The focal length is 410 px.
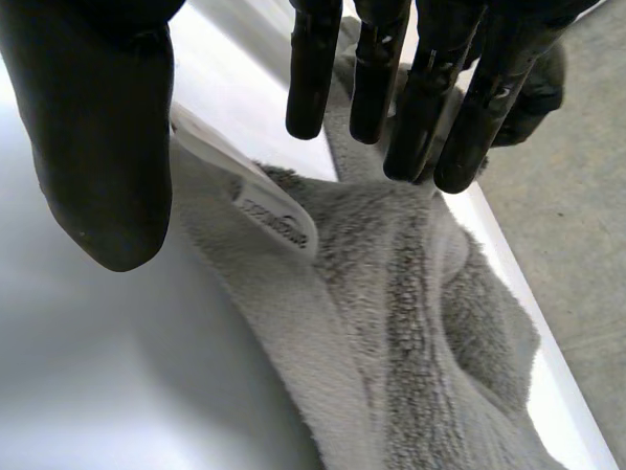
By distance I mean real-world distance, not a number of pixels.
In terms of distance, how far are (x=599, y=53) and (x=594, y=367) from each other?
0.57m

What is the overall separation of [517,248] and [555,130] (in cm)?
24.2

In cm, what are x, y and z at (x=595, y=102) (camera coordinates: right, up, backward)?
(51.5, 24.3, -74.6)

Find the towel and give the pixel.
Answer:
[419,329]

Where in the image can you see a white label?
[278,217]

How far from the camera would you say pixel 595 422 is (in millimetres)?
588

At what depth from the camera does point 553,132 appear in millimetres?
780

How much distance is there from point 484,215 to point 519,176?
13.5 cm

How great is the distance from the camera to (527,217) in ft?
2.49

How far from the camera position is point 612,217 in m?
0.67

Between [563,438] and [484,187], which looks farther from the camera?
[484,187]

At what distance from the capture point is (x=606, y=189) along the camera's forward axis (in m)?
0.68

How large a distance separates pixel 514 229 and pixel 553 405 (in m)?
0.36

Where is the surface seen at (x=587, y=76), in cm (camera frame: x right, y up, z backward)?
(51.8, 29.8, -77.1)

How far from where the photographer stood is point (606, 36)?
77.2 centimetres

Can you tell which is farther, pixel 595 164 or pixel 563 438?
pixel 595 164

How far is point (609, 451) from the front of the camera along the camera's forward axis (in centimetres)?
56.8

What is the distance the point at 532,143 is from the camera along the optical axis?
0.80 m
